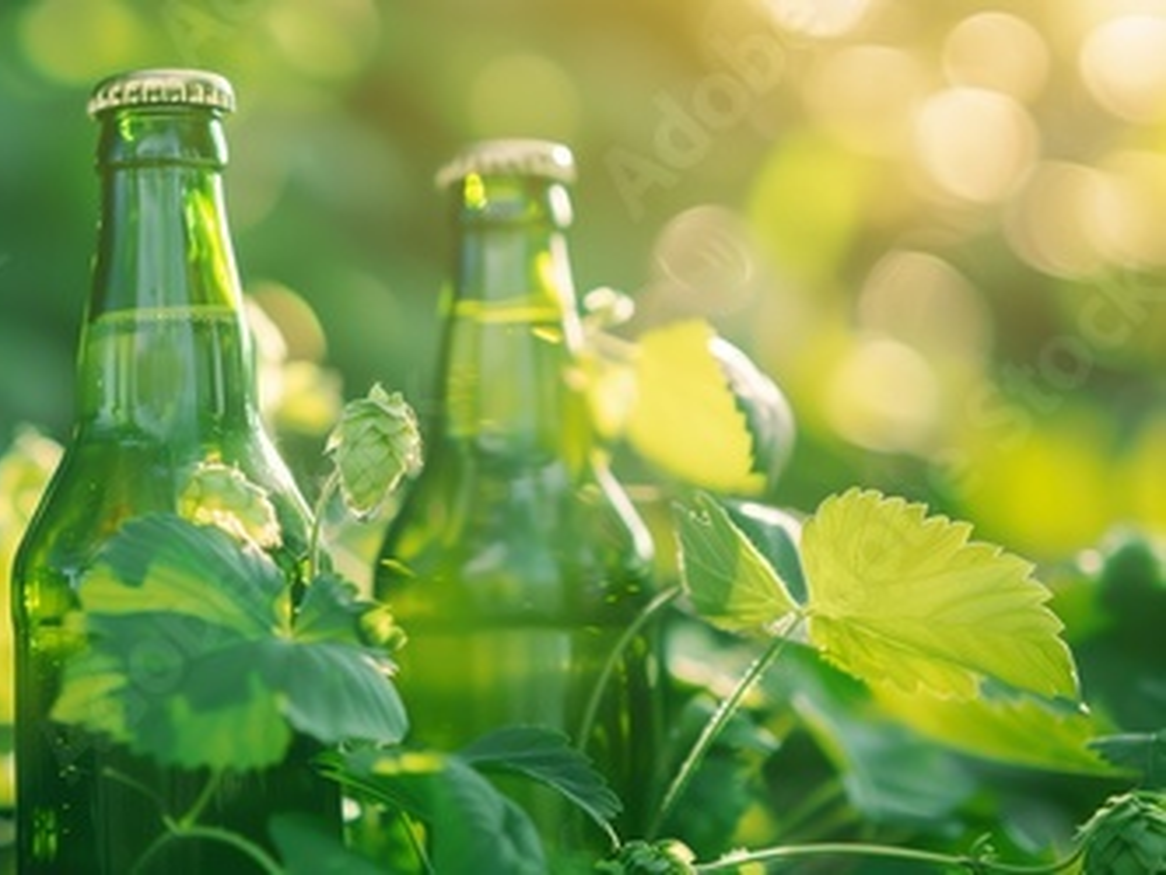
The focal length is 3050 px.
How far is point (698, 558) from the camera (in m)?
0.677
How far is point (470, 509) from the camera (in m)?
0.761
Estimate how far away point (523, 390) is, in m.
0.770
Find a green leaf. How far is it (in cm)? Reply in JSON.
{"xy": [218, 652], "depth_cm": 59.4}
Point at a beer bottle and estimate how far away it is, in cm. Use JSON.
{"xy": [516, 505], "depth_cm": 75.8}
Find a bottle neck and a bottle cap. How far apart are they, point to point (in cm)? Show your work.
Bottle neck: at (166, 285), depth ~ 68.3 cm
Bottle cap: at (162, 89), depth ~ 67.5 cm
Difference in the image plane ~ 4.3 cm
Depth difference = 68.3 - 67.5 = 0.8 cm
Straight-line distance = sqrt(difference in the image plane**2 + depth difference**2) = sqrt(4.3**2 + 0.8**2) = 4.4 cm
